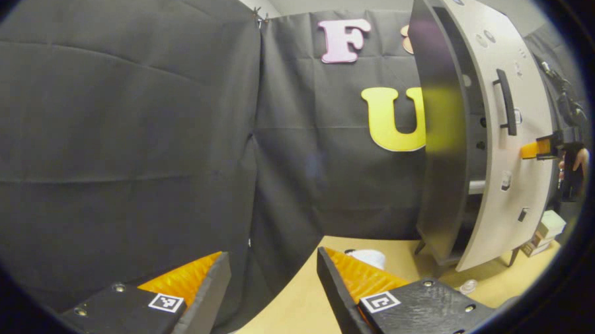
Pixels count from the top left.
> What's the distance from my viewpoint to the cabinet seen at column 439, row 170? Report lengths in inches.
~22.6 in.
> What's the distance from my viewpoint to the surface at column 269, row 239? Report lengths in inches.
~44.4 in.
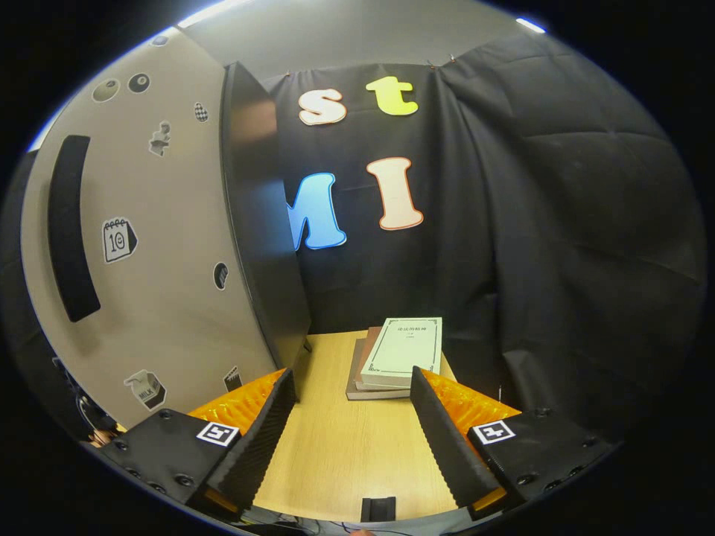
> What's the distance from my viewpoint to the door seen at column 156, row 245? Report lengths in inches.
~7.4 in.
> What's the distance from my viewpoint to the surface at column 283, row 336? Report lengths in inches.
~18.6 in.
